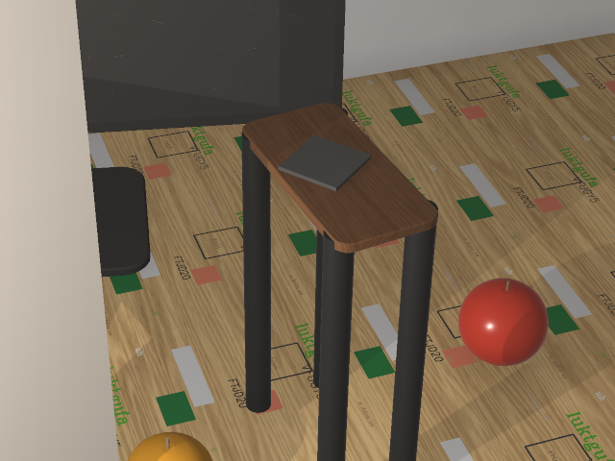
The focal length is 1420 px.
the depth at the tile at column 325, row 162, in centimeters? Just the number.
100.5
Check whether pixel column 233, row 279 lies at a greater depth than pixel column 318, row 261.
yes
Pixel column 438, row 361 vs pixel column 335, row 414, which is nearer the lens?
pixel column 335, row 414
In this picture, how far from the camera is pixel column 354, row 62, in centimeters? Just the number.
162.0
Determine whether pixel column 262, row 312 is positioned at a distance of less than 180 cm from the camera.
yes
distance camera pixel column 103, row 276
In centimeters, please. Just the number.
133.6
How far are pixel column 318, row 261 and the tile at column 325, row 162 from each other, in centimeters? Just the number.
15.5
